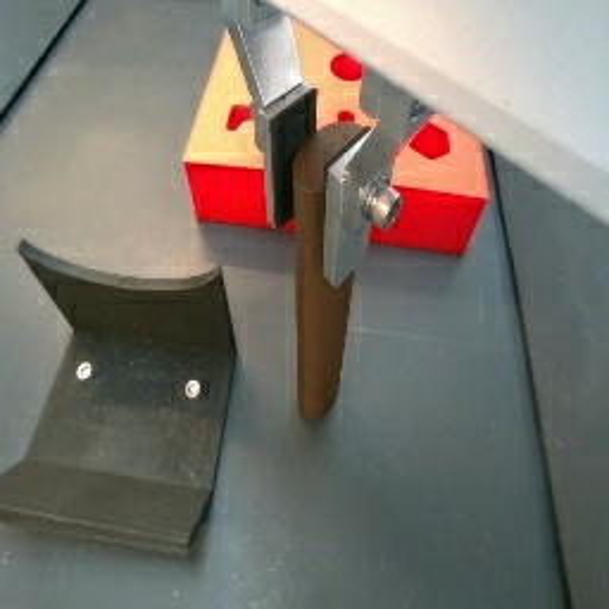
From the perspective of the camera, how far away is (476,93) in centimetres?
6.6

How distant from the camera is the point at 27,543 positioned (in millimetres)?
213

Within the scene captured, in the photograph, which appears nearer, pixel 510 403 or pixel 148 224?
pixel 510 403

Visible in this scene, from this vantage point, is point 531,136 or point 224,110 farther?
point 224,110

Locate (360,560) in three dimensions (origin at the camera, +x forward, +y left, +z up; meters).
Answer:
(0.212, -0.036, -0.110)

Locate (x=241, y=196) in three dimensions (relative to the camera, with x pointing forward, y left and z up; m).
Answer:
(0.295, 0.045, 0.065)

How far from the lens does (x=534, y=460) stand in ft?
0.78

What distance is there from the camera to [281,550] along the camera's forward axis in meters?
0.21

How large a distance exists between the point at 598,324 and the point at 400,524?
0.16 m

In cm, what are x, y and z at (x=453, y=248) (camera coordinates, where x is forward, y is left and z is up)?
(30.2, -12.7, 3.4)

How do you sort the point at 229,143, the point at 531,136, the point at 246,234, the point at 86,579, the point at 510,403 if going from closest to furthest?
the point at 531,136
the point at 86,579
the point at 510,403
the point at 229,143
the point at 246,234

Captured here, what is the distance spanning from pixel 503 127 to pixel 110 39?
50.2cm

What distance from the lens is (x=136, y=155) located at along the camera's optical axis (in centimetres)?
35.3

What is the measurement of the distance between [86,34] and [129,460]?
41.2 cm

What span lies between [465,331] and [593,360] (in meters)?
0.08

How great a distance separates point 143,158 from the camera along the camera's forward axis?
0.35 m

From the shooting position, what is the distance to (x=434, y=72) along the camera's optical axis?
0.228 ft

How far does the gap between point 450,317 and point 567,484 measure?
0.347 feet

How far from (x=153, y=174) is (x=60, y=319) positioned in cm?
12.7

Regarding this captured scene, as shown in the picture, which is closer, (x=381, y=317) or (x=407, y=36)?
(x=407, y=36)

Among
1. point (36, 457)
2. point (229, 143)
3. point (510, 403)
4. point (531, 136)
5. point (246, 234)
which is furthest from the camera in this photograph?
point (246, 234)

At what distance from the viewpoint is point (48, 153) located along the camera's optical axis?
353mm

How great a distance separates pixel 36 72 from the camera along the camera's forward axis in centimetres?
40.8
